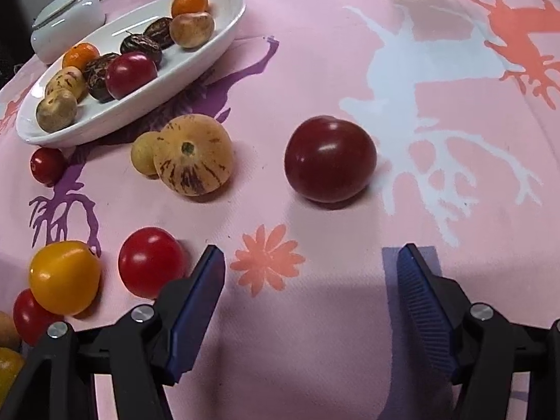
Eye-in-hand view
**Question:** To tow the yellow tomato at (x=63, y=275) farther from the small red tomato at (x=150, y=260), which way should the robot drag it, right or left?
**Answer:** left

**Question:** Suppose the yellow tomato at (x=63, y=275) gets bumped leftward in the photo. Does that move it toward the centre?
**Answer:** no

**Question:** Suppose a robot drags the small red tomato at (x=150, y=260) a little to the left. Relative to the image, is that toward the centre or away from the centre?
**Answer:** away from the centre

